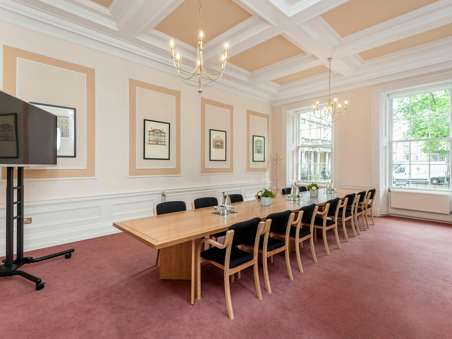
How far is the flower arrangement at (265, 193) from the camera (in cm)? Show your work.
Endpoints: (256, 195), (276, 195)
Real size: about 29.0 cm
Size in the image = 276 - 256 = 20 px
Focal length: about 230 px
Depth = focal length * real size / size in the image = 230 * 29.0 / 20 = 333.5 cm
